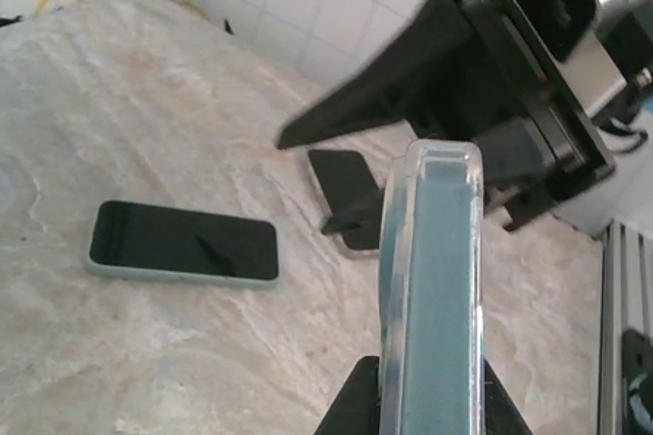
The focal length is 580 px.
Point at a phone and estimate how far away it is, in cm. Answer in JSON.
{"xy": [142, 242], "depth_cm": 45.4}
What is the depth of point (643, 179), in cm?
77.2
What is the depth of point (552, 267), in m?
0.675
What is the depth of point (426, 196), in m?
0.078
